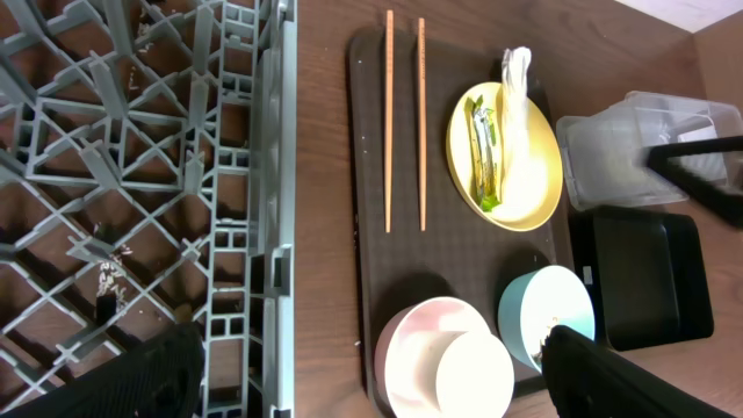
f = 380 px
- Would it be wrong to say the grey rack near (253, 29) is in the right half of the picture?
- Yes.
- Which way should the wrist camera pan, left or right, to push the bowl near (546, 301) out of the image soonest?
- Left.
